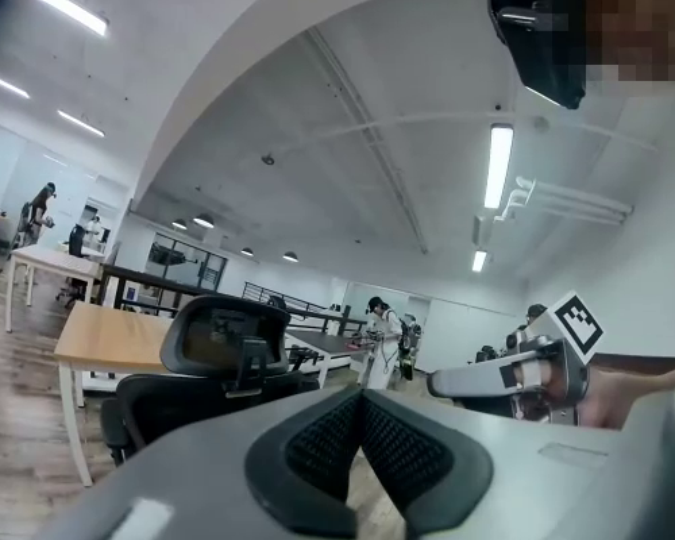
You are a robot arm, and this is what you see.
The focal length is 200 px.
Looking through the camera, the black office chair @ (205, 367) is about 1.3 ft away.
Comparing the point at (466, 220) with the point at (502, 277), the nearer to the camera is the point at (466, 220).
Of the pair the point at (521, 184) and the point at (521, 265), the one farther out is the point at (521, 265).
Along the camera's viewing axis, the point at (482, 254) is 11.0 ft out.
